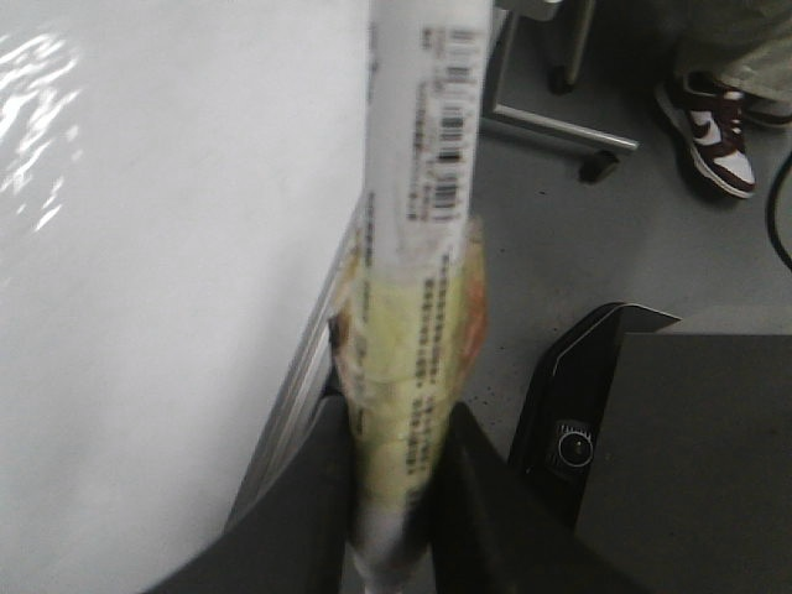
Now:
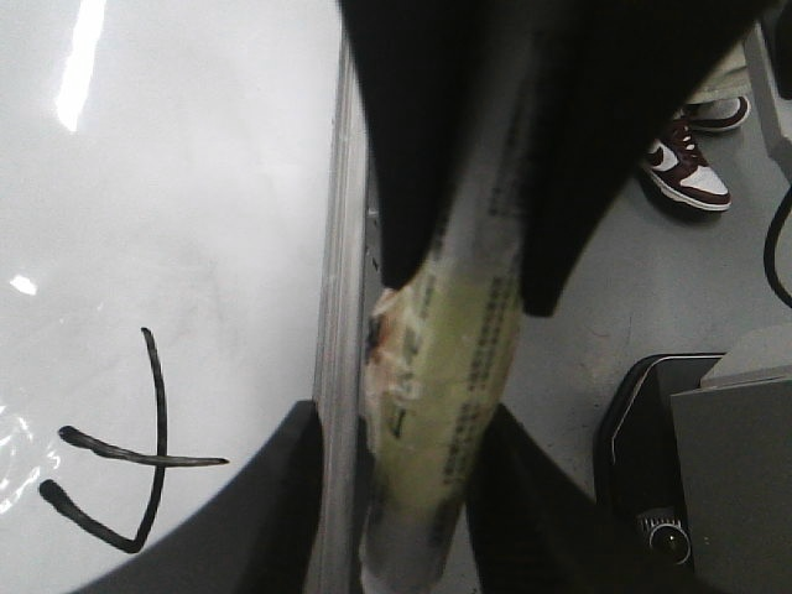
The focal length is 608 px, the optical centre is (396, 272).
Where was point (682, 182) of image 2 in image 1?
[716, 160]
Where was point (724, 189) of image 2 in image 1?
[751, 179]
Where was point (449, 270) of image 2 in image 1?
moved
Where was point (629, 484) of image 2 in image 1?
[558, 396]
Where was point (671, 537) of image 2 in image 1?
[578, 443]
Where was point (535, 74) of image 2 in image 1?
moved
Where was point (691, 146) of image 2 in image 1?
[737, 129]
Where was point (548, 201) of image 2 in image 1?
moved
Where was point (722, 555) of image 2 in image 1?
[617, 466]
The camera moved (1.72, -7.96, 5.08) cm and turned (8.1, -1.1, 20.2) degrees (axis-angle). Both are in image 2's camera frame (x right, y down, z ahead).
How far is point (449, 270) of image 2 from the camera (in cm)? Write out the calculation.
Same point in image 1: it moved, so can't triangulate
Estimated depth ~ 8.8 cm
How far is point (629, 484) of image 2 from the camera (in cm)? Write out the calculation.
Same point in image 1: (558, 396)
Lens distortion: small
Corrected for the turn = (558, 396) rotated by (-8.1, 1.1, -20.2) degrees = (625, 419)
Disparity in y = 419 - 484 = -65 px
Pixels from centre = 419 - 272 = 147 px
Depth = (focal length * move down - pixels from centre * move ahead) / disparity = (608 * (-7.96) - 147 * 5.08) / (-65) = (-4839.68 - 746.76) / (-65) = -5586.44 / (-65) = 85.9 cm
